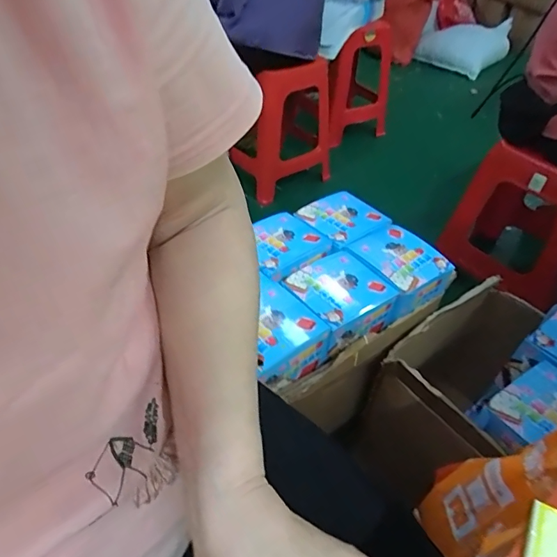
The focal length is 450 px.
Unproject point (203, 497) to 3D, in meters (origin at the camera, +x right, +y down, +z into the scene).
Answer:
(-0.038, 0.111, 0.223)

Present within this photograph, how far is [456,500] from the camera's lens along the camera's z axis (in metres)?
0.54

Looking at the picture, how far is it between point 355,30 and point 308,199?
0.68 m

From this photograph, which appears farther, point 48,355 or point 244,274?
point 244,274

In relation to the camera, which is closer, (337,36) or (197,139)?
(197,139)

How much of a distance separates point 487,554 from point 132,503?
0.29 meters

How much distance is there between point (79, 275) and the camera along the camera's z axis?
18.5cm

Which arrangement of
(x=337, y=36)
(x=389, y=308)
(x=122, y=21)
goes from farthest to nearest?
(x=337, y=36) > (x=389, y=308) > (x=122, y=21)

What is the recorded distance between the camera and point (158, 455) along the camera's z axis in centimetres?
29.0

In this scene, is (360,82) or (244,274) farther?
(360,82)

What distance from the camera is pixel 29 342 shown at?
171mm

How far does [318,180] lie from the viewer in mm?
1922

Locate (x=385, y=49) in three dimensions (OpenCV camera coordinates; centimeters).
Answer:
(48.8, -104.4, 208.4)

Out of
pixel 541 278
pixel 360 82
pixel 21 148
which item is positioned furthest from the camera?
pixel 360 82

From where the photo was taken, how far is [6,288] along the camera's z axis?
6.20 inches

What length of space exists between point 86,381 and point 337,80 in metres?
2.00

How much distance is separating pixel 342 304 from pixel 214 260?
0.50 m

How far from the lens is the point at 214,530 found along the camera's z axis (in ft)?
0.69

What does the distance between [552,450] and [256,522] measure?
34.8 cm

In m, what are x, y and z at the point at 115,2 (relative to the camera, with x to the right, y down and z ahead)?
(-0.063, -0.107, 0.177)

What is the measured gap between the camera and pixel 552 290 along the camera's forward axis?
1457mm

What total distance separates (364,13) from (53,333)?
2.09m

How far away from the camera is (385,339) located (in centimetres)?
82.8
